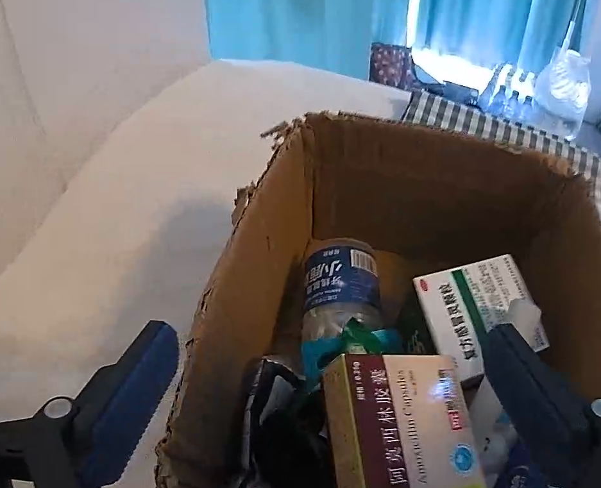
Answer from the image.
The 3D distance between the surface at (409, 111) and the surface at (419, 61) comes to 159.1 centimeters.
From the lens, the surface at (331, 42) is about 101.3 centimeters away.
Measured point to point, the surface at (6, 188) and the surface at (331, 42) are 93.5 centimeters apart.
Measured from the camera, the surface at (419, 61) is 180.4 centimeters away.
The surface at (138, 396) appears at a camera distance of 8.9 centimeters.
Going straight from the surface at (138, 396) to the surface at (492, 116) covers 53.0 centimeters.
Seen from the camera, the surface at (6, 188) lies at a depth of 36.1 centimeters.
